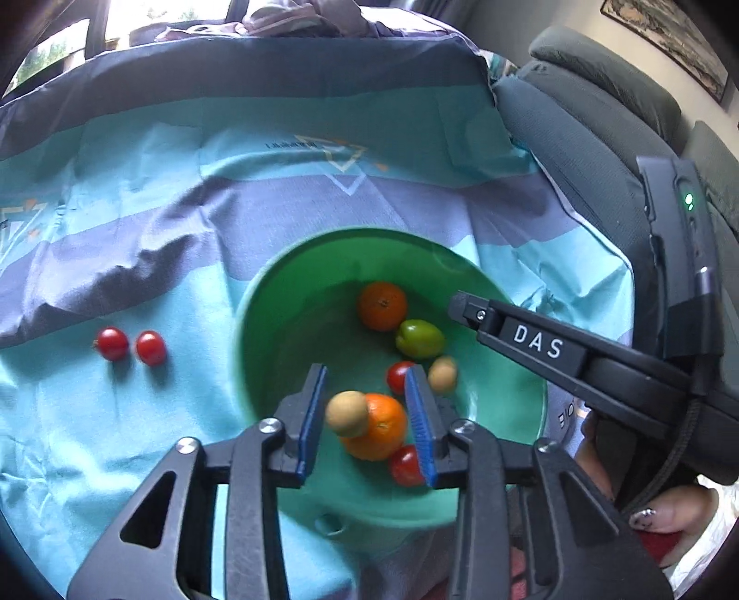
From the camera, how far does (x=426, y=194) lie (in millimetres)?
456

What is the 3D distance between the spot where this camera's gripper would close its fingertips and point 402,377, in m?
0.080

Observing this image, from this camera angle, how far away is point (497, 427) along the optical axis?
182 millimetres

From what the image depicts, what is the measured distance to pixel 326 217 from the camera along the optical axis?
1.070ft

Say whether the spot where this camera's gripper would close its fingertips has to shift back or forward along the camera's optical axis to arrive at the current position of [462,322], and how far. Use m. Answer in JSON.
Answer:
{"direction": "forward", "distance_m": 0.031}

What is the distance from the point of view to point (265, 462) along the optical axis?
6.5 centimetres

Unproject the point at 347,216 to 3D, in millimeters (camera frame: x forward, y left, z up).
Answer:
(338, 29, 106)

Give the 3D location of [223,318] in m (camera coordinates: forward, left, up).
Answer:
(0.182, 0.104, -0.011)

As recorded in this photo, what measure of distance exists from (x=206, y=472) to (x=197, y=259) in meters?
0.192

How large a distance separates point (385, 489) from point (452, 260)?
7.34 inches

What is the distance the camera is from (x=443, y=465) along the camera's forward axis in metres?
0.069

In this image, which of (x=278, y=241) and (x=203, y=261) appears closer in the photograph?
(x=203, y=261)

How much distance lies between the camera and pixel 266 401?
0.171 meters

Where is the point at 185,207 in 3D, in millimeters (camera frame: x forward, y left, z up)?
(249, 201, 103)

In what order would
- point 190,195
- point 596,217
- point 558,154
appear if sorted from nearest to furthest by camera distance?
1. point 190,195
2. point 596,217
3. point 558,154

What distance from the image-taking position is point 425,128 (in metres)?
0.507

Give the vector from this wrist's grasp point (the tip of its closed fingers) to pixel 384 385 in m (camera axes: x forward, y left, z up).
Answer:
(0.090, -0.011, -0.032)

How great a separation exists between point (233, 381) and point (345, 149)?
451 mm

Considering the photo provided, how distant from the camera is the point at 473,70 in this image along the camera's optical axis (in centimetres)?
43.1

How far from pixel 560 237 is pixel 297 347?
547 mm

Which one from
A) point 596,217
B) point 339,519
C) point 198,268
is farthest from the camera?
point 596,217

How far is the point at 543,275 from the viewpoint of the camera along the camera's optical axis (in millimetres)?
448

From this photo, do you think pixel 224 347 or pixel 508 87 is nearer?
pixel 224 347

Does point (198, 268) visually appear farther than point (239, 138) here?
No

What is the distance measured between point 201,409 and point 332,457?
98 mm

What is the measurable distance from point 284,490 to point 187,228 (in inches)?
9.42

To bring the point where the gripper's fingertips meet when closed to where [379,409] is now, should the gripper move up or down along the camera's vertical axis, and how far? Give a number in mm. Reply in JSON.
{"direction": "down", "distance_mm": 31}
